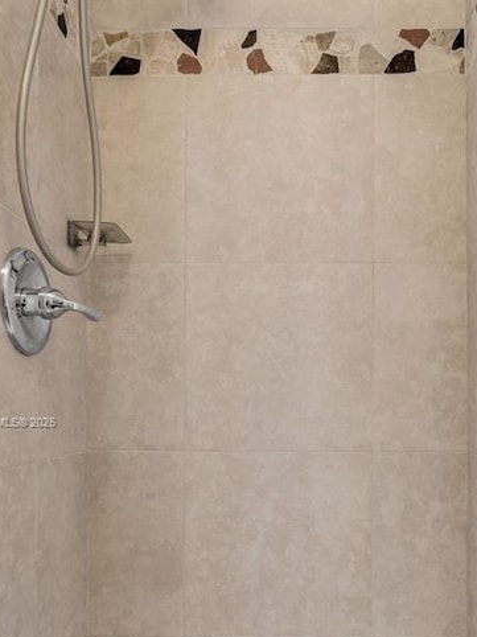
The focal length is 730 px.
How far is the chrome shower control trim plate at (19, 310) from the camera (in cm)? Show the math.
Opposite edges: (20, 248), (29, 357)
Actual size ≈ 17.4 cm
Size in the image = √((29 − 20)² + (357 − 248)²) = 109 px
Depth = focal length × actual size ÷ size in the image = 730 × 17.4 ÷ 109 = 116.5 cm
